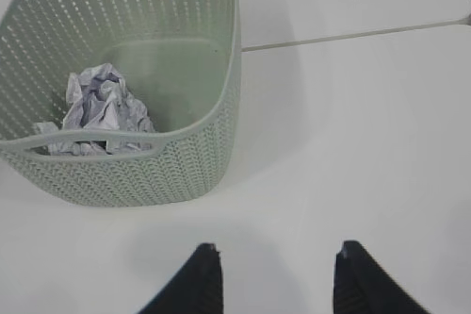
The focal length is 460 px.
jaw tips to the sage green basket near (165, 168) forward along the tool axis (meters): 0.15
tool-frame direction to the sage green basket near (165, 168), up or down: down
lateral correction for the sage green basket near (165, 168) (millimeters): left 62
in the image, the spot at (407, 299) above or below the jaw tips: below
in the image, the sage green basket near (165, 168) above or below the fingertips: above
